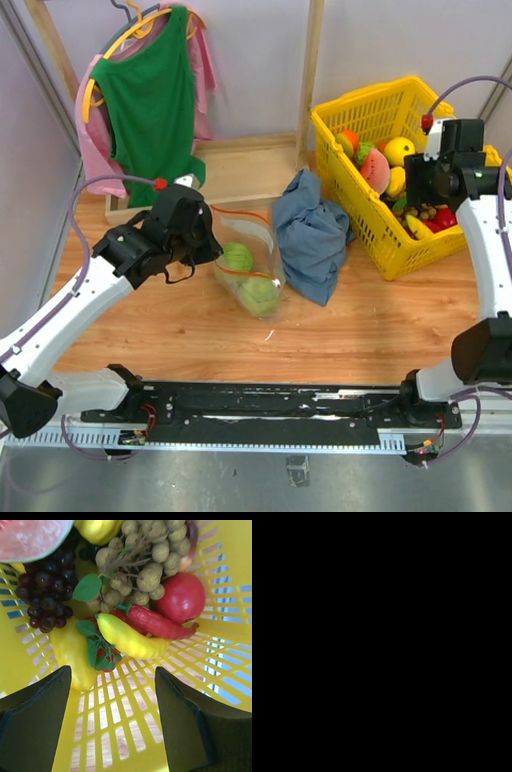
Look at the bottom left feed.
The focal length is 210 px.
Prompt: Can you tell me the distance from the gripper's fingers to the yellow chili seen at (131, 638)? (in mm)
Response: About 110 millimeters.

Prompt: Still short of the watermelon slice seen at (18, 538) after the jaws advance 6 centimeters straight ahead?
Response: yep

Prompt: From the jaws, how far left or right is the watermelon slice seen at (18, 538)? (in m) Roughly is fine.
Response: Looks like 0.10 meters left.

